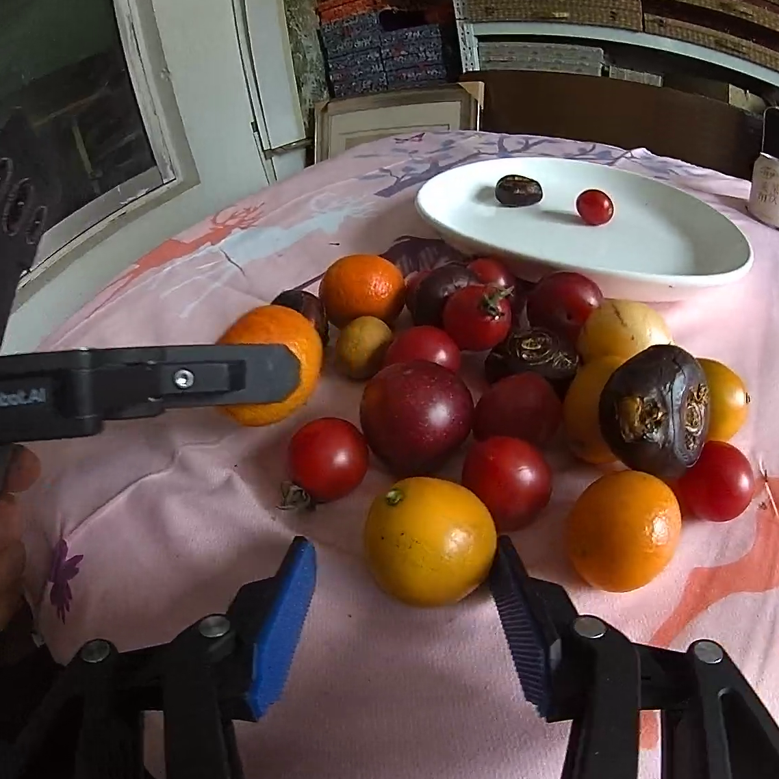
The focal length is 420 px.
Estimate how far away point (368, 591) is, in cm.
12.3
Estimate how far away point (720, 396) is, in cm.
12.3
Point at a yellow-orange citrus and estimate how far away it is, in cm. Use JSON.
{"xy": [428, 540], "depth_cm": 10.3}
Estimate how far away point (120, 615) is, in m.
0.115
